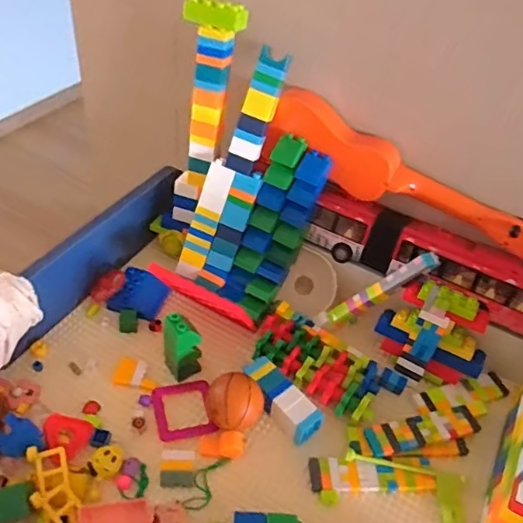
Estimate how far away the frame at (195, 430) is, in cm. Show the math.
Edge pixels: (151, 398), (209, 387)
Real size ≈ 6.3 cm
Apparent size = √((209 - 151)² + (398 - 387)²) = 59 px
Focal length ≈ 530 px
Depth = focal length × real size / apparent size = 530 × 6.3 / 59 = 56.6 cm
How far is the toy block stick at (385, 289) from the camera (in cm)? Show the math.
Edge pixels: (318, 326), (437, 256)
Real size ≈ 16.4 cm
Apparent size = √((437 - 318)² + (326 - 256)²) = 138 px
Depth = focal length × real size / apparent size = 530 × 16.4 / 138 = 63.0 cm
